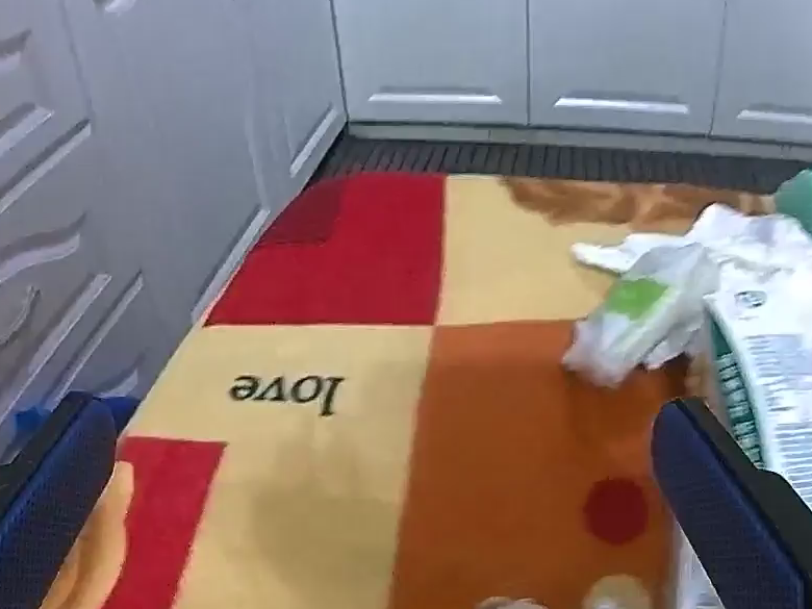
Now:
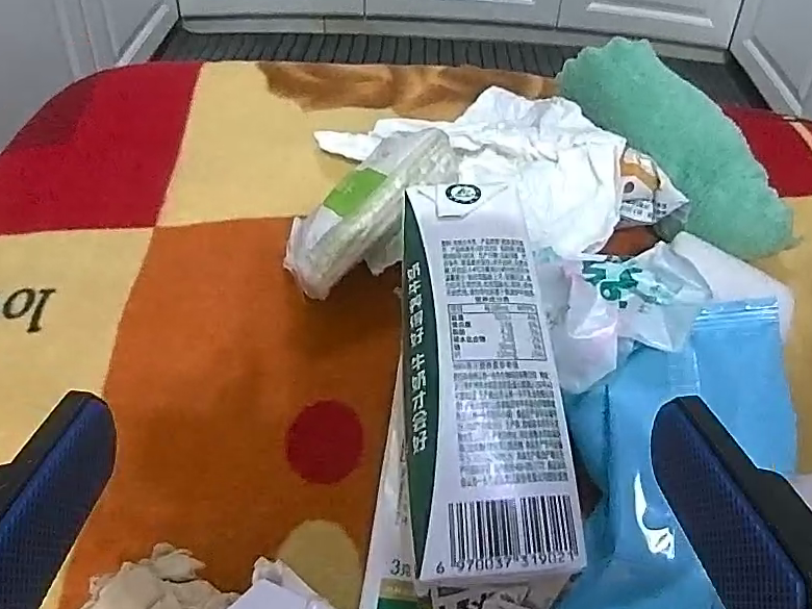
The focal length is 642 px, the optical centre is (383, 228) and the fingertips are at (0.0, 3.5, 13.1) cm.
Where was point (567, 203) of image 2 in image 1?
[805, 306]
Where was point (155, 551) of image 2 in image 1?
[492, 602]
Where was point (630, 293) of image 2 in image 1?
out of view
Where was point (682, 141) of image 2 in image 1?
out of view
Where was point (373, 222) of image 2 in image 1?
[659, 324]
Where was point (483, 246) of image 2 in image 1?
[773, 340]
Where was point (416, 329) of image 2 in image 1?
[737, 404]
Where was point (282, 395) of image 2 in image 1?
[572, 471]
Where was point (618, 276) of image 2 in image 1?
out of view
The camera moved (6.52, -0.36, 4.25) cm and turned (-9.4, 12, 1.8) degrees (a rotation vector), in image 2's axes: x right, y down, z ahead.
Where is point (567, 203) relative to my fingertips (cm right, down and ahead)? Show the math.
In image 1: (805, 306)
Lens distortion: too large to triangulate
Depth by eye ≈ 23.1 cm
Right of the camera ≈ 6.8 cm
Down from the camera ≈ -0.9 cm
Offset = (right, down, depth) - fingertips = (6.8, -0.9, 23.1) - (0.0, 3.5, 13.1) = (6.8, -4.4, 10.0) cm
Between the fingers? no
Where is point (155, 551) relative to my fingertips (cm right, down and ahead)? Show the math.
In image 1: (492, 602)
Lens distortion: too large to triangulate
Depth by eye ≈ 16.6 cm
Right of the camera ≈ -6.8 cm
Down from the camera ≈ 9.7 cm
Offset = (right, down, depth) - fingertips = (-6.8, 9.7, 16.6) - (0.0, 3.5, 13.1) = (-6.8, 6.2, 3.5) cm
Between the fingers? no
